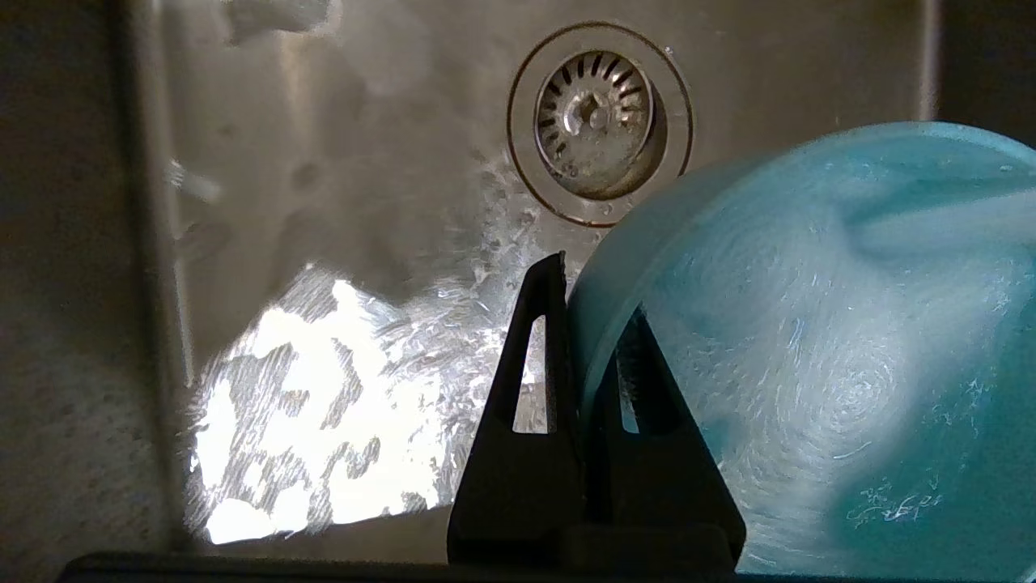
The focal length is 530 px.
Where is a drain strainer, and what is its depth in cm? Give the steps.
Pixel: (599, 108)
Edges: (521, 174), (671, 64)
Span in the image = sqrt((671 - 521)**2 + (174 - 64)**2) = 186 px
Physical span ~ 11.2 cm
Depth = focal length * physical span / span in the image = 530 * 11.2 / 186 = 31.9 cm
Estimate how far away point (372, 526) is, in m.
0.298
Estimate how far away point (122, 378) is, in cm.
22.2
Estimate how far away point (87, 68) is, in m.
0.208
